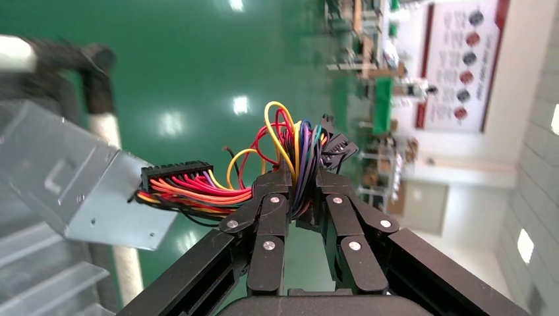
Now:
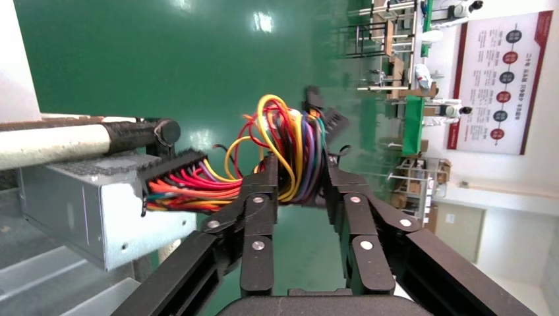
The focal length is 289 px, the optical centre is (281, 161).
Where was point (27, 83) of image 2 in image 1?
out of view
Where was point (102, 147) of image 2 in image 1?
[32, 66]
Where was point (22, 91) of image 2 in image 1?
out of view
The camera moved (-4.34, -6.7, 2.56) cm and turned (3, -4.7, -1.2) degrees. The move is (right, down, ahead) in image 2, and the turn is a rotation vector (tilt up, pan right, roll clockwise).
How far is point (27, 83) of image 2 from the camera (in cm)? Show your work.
In image 1: out of view, so can't triangulate
Estimated depth: about 42.8 cm
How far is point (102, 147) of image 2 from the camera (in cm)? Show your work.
In image 1: (32, 66)
Lens distortion: small
With the camera's turn undone = (32, 66) rotated by (-3, 4.7, 1.2) degrees = (76, 83)
Shift in y = 83 - 147 = -64 px
Pixels from centre = 83 - 161 = -78 px
Depth = (focal length * move down - pixels from centre * move ahead) / shift = (289 * (-6.7) - (-78) * 2.56) / (-64) = (-1936.3 - (-199.68)) / (-64) = -1736.62 / (-64) = 27.1 cm
